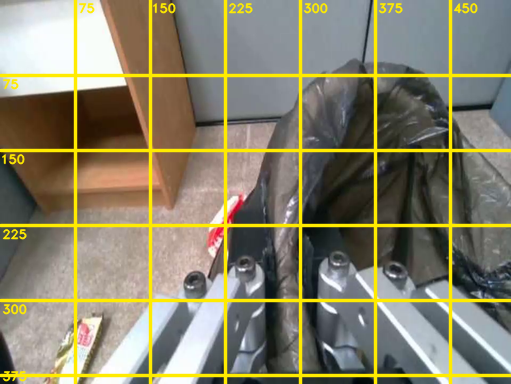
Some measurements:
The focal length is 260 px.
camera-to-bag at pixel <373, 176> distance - 15 cm.
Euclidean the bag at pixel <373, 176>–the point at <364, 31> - 75 cm.
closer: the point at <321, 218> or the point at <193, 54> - The point at <321, 218>.
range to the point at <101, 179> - 74 cm.
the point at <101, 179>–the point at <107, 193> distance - 3 cm.
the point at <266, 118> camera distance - 95 cm.
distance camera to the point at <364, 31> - 77 cm.
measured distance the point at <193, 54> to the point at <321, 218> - 83 cm.
